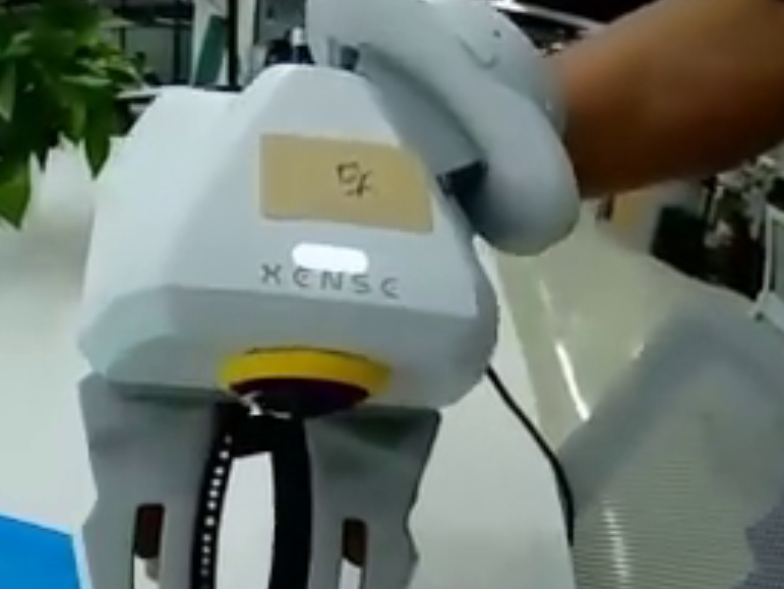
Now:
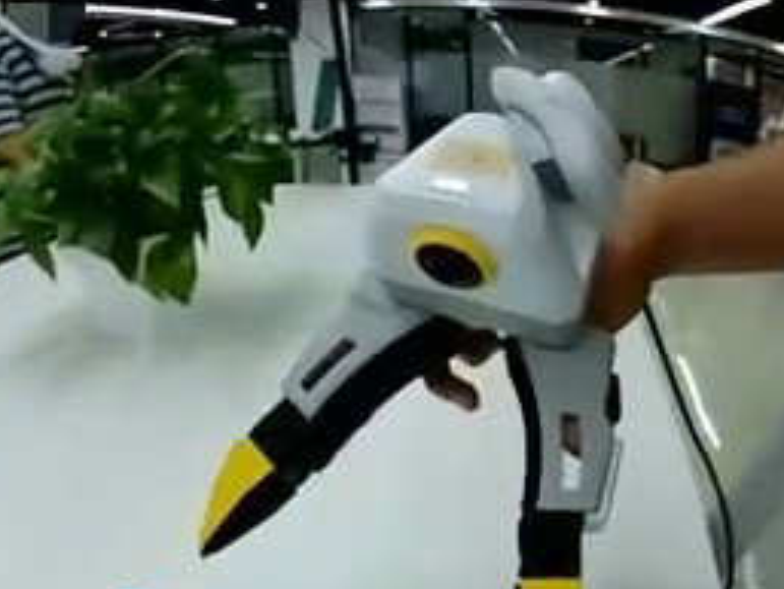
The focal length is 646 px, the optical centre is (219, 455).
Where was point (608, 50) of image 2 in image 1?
hidden
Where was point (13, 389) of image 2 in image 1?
out of view
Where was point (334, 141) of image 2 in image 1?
hidden
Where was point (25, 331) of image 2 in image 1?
out of view
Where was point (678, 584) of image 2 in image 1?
[511, 518]
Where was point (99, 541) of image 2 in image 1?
out of view
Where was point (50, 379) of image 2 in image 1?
out of view
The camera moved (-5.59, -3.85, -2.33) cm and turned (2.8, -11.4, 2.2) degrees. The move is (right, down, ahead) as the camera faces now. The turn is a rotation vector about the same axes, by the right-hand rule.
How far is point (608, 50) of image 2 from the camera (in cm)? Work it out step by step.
Match in image 1: hidden, so can't triangulate
Depth by eye ≈ 415.8 cm
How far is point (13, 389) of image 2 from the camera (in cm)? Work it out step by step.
Match in image 1: out of view, so can't triangulate
Depth by eye ≈ 70.0 cm
